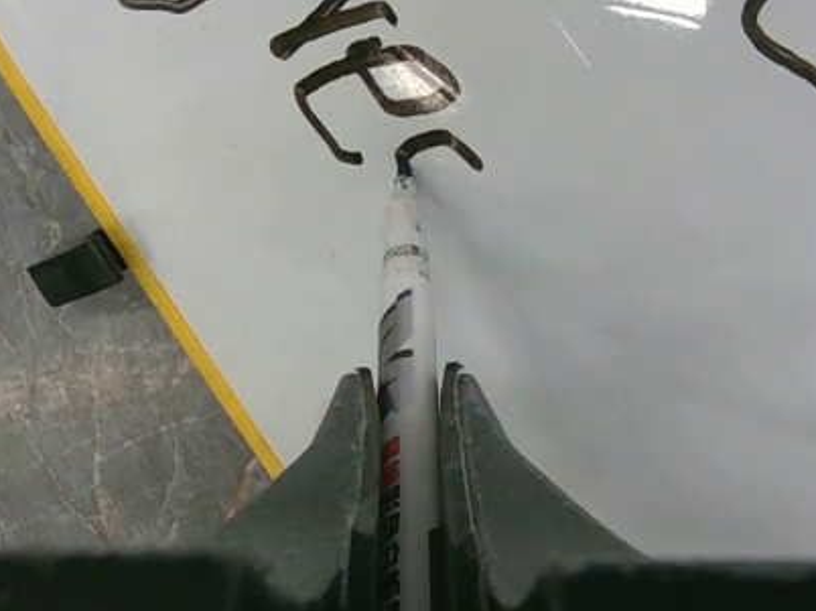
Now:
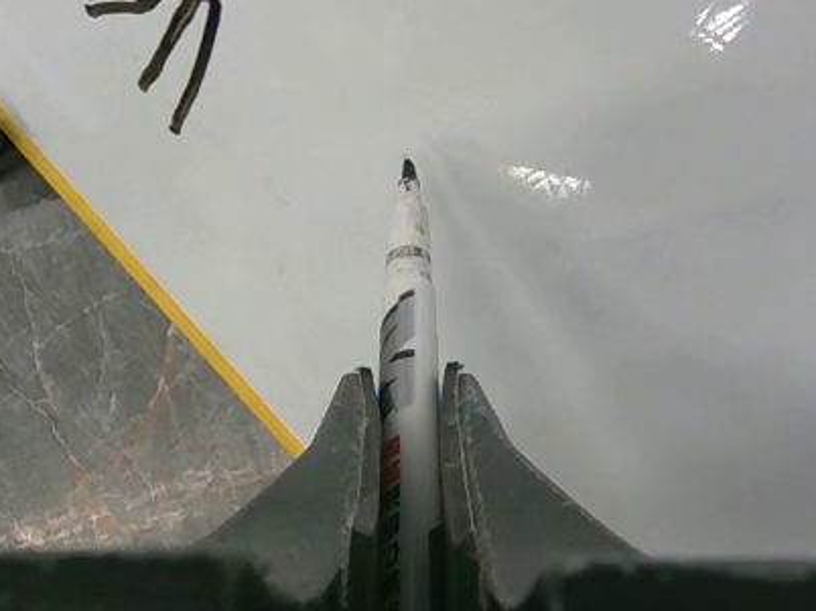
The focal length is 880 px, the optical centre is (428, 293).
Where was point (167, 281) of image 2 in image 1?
[285, 443]
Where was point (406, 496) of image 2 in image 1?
on the gripper
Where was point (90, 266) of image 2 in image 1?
[175, 384]
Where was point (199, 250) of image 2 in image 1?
hidden
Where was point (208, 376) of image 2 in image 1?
hidden
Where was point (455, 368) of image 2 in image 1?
on the gripper
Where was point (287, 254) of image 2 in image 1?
hidden
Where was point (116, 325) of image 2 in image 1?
[192, 451]
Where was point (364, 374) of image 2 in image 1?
on the gripper
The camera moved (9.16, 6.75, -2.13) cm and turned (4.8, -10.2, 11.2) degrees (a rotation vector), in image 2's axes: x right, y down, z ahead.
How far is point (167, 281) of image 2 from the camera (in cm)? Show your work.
Match in image 1: (285, 443)
Lens distortion: small
Corrected for the turn = (285, 443) rotated by (-4.8, 10.2, -11.2) degrees = (480, 528)
Shift in x = 480 - 167 = 313 px
Pixels from centre = 480 - 428 = 52 px
Depth = (focal length * move right - pixels from centre * move ahead) / shift = (880 * 9.16 - 52 * (-2.13)) / 313 = (8060.8 - (-110.76)) / 313 = 8171.56 / 313 = 26.1 cm
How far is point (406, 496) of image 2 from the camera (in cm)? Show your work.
Match in image 1: it moves with the camera, so can't triangulate
Depth ~ 9.7 cm
